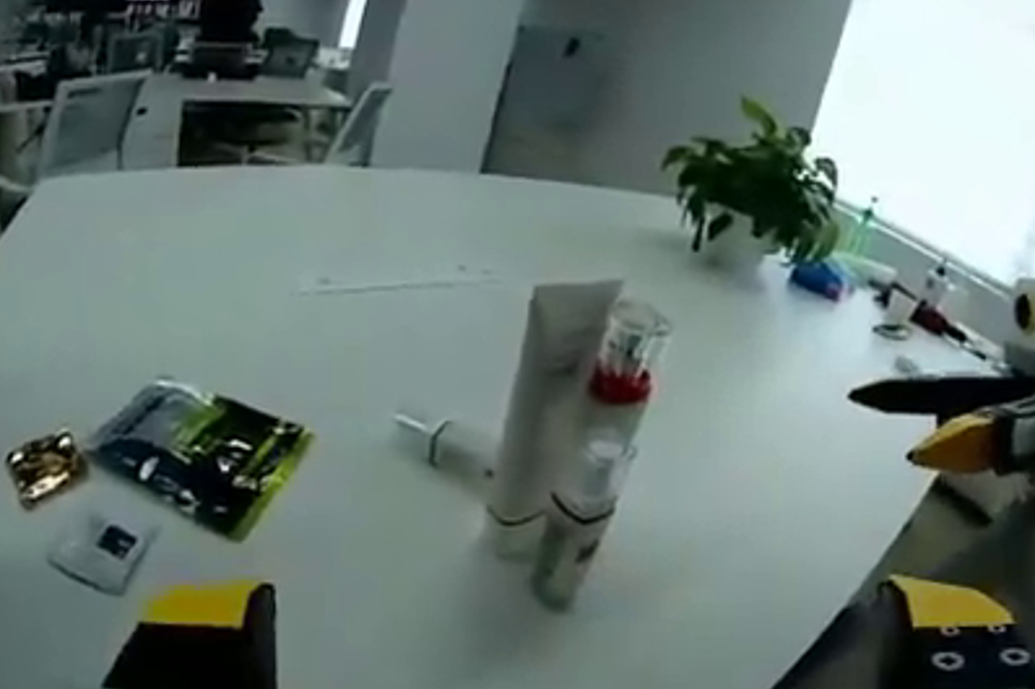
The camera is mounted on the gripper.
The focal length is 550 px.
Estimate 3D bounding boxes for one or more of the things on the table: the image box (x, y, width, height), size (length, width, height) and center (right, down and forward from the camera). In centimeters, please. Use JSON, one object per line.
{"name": "clear bottle", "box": [531, 437, 104, 174], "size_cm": [3.3, 1.8, 12.1], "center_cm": [2.8, 10.6, 28.9]}

